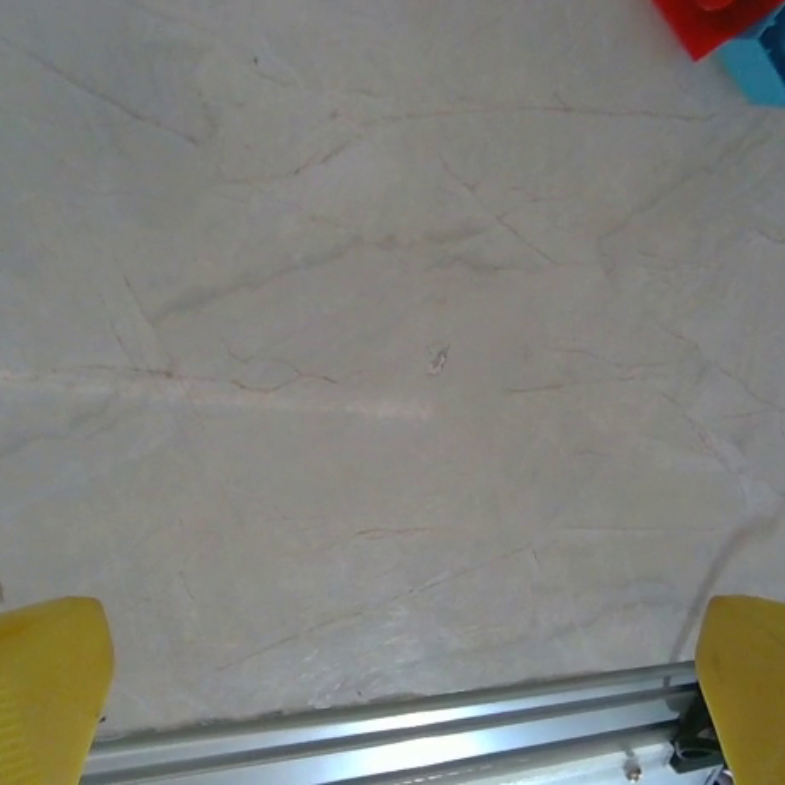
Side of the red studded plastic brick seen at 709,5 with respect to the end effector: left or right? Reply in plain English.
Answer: Right, no doubt.
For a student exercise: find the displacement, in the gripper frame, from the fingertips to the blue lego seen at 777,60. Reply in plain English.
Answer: Approximately 0.120 meters to the right, 0.071 meters up and 0.164 meters forward.
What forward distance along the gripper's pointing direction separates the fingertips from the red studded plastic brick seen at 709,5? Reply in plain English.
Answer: 0.160 meters more.
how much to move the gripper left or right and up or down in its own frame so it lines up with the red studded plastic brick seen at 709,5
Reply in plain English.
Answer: Aligning the claw with the red studded plastic brick seen at 709,5 in the tool frame takes 0.093 meters to the right and 0.086 meters up.
